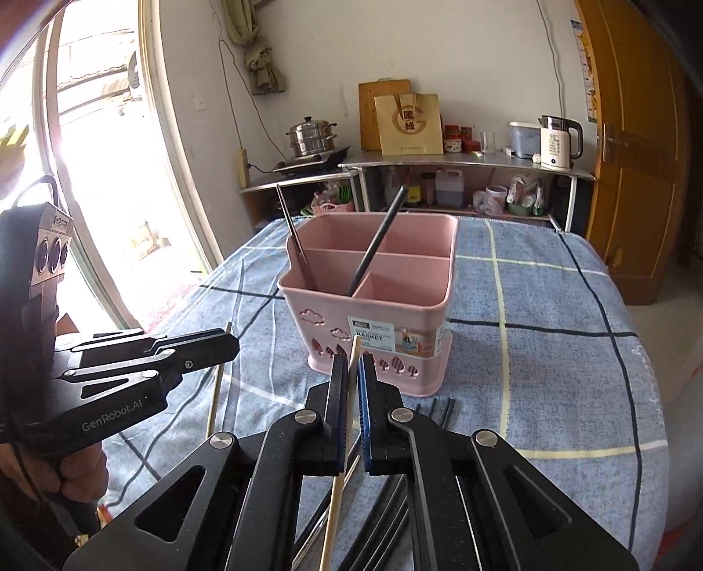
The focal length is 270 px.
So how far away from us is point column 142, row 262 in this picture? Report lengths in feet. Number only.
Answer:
9.6
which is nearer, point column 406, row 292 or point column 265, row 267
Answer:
point column 406, row 292
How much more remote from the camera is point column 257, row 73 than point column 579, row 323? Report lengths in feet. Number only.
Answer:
3.2
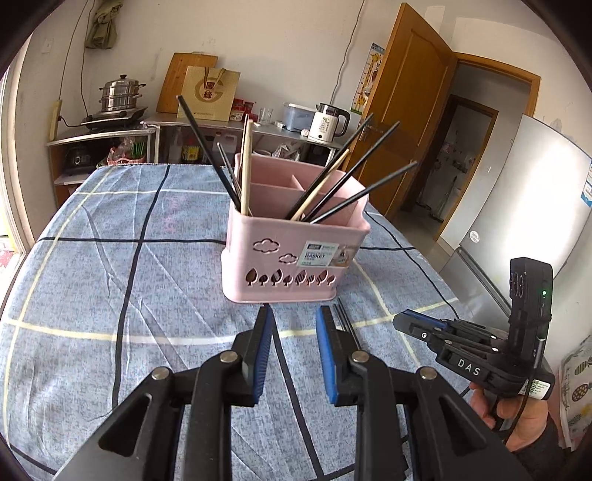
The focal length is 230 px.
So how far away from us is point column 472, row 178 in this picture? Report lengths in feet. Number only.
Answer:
6.7
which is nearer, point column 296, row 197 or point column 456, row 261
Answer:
point column 296, row 197
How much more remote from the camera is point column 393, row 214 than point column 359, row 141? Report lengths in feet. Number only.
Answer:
2.3
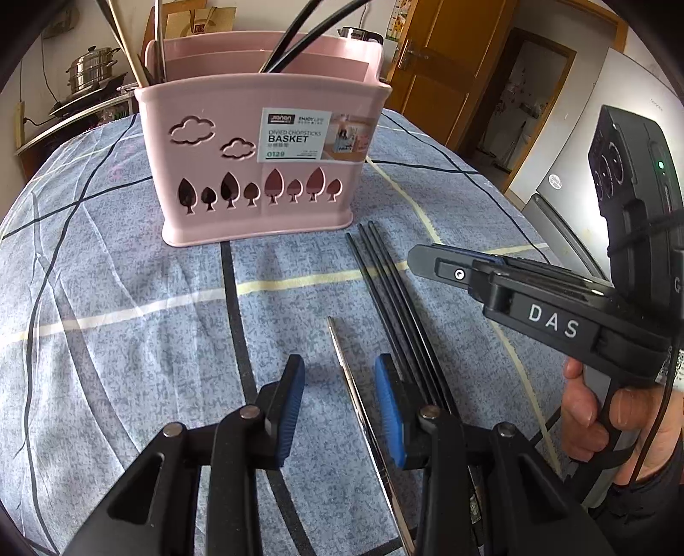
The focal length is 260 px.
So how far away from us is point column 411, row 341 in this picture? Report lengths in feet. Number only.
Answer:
0.5
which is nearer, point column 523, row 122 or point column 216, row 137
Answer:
point column 216, row 137
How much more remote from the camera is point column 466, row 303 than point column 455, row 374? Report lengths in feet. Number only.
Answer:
0.1
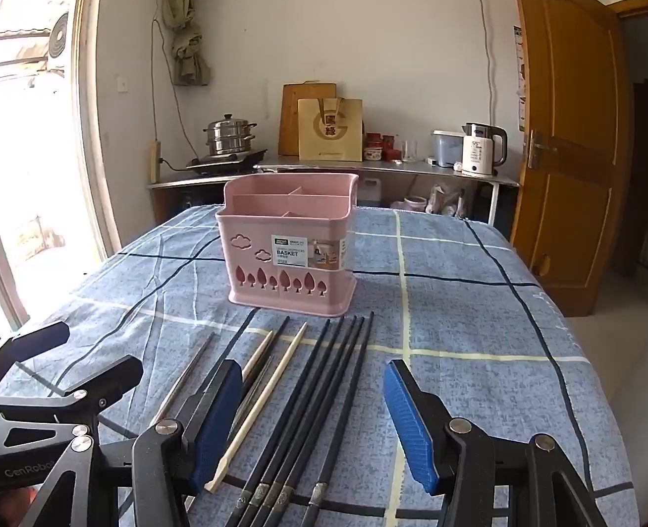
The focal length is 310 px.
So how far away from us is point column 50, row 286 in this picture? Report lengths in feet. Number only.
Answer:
5.9
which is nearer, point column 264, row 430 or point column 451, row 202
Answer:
point column 264, row 430
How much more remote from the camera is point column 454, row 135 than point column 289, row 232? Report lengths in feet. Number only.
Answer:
3.3
